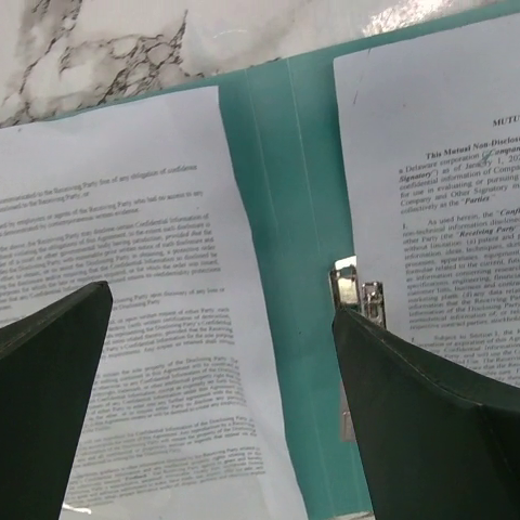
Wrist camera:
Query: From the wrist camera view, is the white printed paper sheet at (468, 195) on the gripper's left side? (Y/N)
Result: N
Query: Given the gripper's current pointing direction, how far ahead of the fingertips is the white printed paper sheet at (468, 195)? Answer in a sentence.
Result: The gripper's remaining advance to be level with the white printed paper sheet at (468, 195) is 8.0 centimetres.
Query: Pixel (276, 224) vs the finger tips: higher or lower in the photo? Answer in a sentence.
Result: Pixel (276, 224) is higher in the photo.
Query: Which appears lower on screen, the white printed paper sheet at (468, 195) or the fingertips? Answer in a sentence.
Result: The fingertips are lower in the 2D image.
